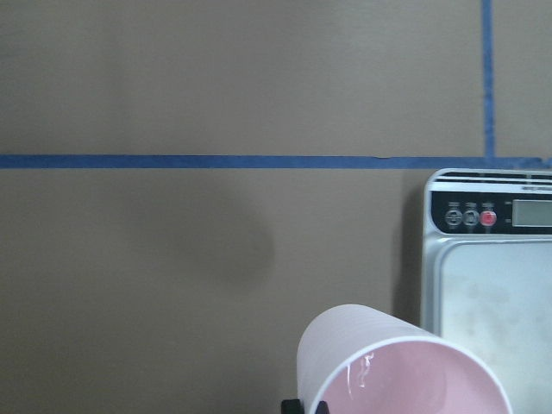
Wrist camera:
Is the spot at x=479, y=279 in excess of 14cm from the lens? Write 1 for yes and 0 for no. -> 1
What is the direct line distance between the spot at x=513, y=258 and the spot at x=473, y=260? -> 3.3cm
Estimate the distance between the camera and the spot at x=166, y=398. -> 29.9cm
